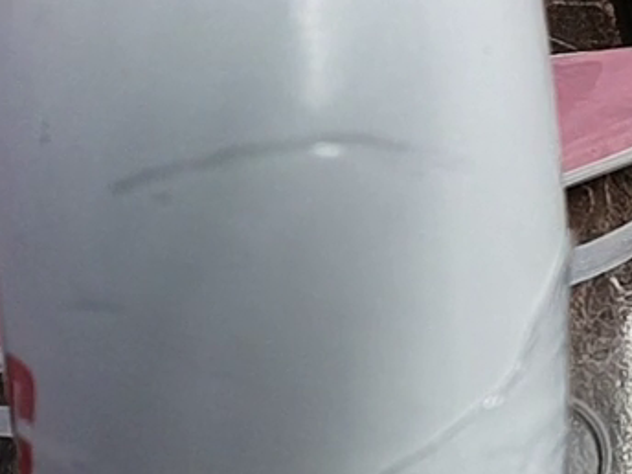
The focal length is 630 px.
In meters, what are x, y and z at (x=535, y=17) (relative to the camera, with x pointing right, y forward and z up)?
(0.024, 0.063, 0.024)

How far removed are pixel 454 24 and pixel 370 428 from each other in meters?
0.036

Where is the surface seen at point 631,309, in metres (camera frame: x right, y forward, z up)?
(0.170, 0.310, -0.039)

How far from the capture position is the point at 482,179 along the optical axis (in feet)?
0.179

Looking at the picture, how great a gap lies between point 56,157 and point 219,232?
17mm

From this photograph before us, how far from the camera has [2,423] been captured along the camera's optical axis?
34.1cm

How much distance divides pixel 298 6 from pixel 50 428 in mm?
45

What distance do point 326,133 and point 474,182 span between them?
0.047 ft

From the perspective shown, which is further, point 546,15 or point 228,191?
point 546,15

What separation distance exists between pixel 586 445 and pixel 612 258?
10.8 centimetres

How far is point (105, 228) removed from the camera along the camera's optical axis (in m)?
0.051

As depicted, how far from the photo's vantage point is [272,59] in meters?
0.048

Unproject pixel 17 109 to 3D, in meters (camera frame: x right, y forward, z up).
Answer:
(-0.029, 0.055, 0.012)

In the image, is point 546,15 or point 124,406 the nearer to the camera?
point 124,406

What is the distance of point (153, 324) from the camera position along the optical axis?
5.1cm

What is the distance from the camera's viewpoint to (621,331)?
0.305 metres

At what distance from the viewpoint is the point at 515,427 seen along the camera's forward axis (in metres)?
0.056

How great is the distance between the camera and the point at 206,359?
5.0 cm

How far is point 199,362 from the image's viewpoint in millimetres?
50

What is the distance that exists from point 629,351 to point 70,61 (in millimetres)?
317
